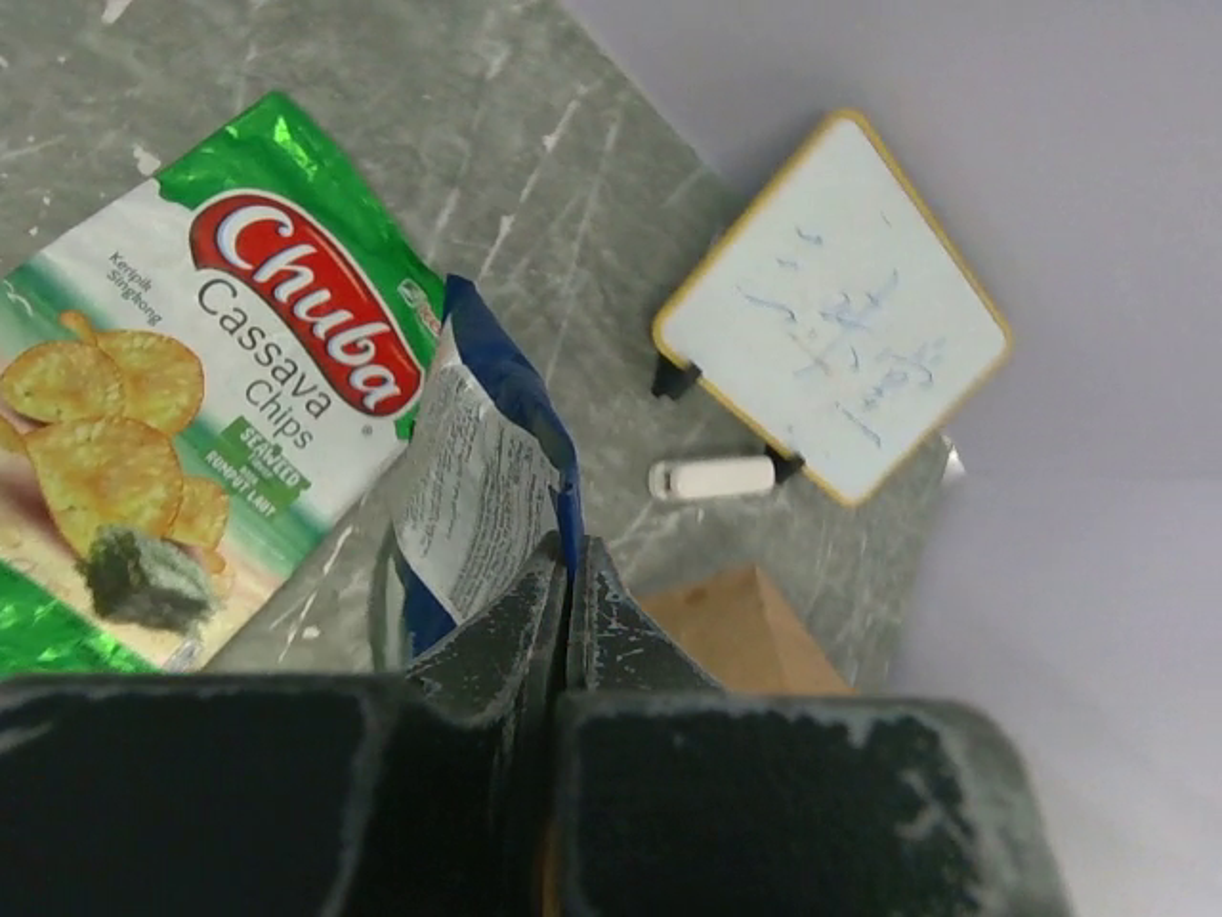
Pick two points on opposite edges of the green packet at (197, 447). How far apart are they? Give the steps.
True size ≈ 18.7 cm
Edges: (46, 249), (292, 570)
Size in the image = √((292 - 46)² + (570 - 249)²) = 404 px
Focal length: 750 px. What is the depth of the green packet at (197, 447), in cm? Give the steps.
Distance from the camera = focal length · true size / size in the image = 750 · 18.7 / 404 = 34.7 cm
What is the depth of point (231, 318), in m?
0.38
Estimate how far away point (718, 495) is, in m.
0.57
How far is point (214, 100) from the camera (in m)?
0.39
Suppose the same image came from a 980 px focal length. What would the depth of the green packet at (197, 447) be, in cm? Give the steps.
Distance from the camera = focal length · true size / size in the image = 980 · 18.7 / 404 = 45.4 cm
